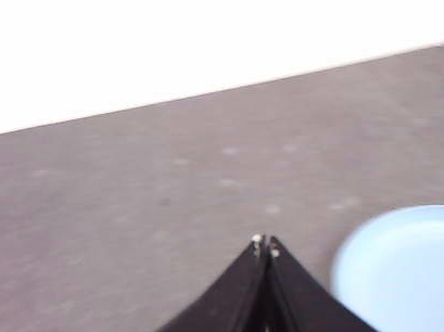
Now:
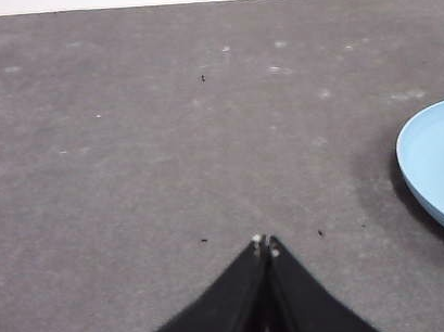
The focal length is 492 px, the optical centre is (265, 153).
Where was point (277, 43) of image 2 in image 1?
[226, 151]
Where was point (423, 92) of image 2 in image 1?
[357, 199]
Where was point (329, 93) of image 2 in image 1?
[277, 208]
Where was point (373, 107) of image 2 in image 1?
[315, 221]
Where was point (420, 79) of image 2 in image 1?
[352, 183]
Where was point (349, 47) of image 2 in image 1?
[290, 148]
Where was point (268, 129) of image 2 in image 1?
[226, 258]
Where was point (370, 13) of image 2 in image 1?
[307, 103]
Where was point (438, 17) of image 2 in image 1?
[365, 103]
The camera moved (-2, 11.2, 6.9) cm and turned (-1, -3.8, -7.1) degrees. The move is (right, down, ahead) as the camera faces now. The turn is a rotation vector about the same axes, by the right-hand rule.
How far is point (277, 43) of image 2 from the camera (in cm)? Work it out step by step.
Match in image 1: (226, 151)
Lens distortion: small
Corrected for the turn = (226, 151) rotated by (1, 3.8, 7.1) degrees = (260, 140)
Parallax in y = 140 - 43 = 97 px
Pixels from centre = 140 - 153 = -13 px
Depth = (focal length * move down - pixels from centre * move ahead) / parallax = (492 * 11.2 - (-13) * 6.9) / 97 = (5510.4 - (-89.7)) / 97 = 5600.1 / 97 = 57.7 cm
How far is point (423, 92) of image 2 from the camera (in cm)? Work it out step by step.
Match in image 1: (357, 199)
Lens distortion: small
Corrected for the turn = (357, 199) rotated by (1, 3.8, 7.1) degrees = (385, 204)
Parallax in y = 204 - 92 = 112 px
Pixels from centre = 204 - 153 = 51 px
Depth = (focal length * move down - pixels from centre * move ahead) / parallax = (492 * 11.2 - 51 * 6.9) / 112 = (5510.4 - 351.9) / 112 = 5158.5 / 112 = 46.1 cm
